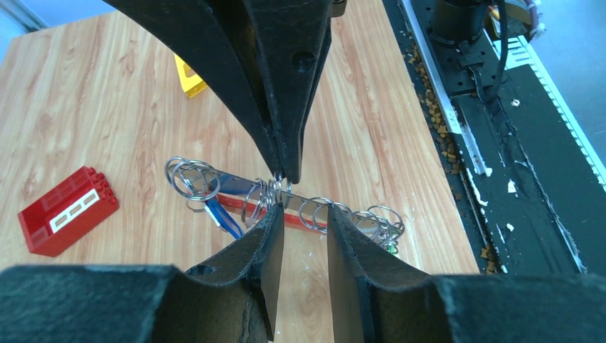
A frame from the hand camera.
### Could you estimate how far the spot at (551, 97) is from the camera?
354 mm.

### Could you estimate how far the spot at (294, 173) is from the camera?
152 mm.

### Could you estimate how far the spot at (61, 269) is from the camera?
34 mm.

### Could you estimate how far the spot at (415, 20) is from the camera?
442 mm.

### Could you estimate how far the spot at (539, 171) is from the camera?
320 mm.

